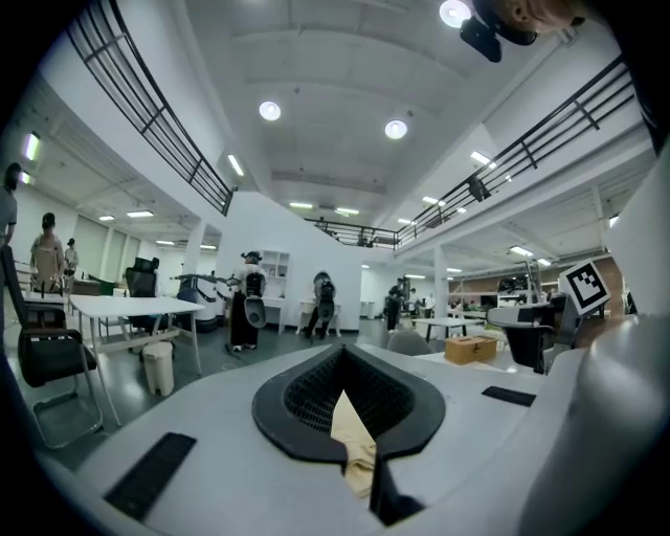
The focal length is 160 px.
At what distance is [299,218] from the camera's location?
4.14 metres

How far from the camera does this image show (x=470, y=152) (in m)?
3.28

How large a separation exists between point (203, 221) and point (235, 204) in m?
1.24

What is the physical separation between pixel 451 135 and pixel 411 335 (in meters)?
5.02

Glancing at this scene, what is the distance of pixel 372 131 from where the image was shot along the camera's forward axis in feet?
13.65

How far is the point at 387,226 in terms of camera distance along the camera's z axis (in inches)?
342.17

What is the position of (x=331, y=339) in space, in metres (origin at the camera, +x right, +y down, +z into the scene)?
(-0.191, 1.569, 3.210)

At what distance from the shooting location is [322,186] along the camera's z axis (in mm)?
7148

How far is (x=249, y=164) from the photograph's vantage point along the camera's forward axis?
4.47 metres

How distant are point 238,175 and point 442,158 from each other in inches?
292.82

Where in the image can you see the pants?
(352, 441)

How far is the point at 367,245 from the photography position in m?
6.40

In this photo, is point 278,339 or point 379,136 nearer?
point 278,339

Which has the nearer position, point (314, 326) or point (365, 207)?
point (314, 326)

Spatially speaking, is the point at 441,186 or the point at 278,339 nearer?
the point at 278,339

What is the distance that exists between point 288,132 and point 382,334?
22.822 feet

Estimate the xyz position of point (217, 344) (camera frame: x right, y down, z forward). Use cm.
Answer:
(-193.2, 123.4, 197.1)

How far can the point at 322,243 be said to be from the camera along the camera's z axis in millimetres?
4179
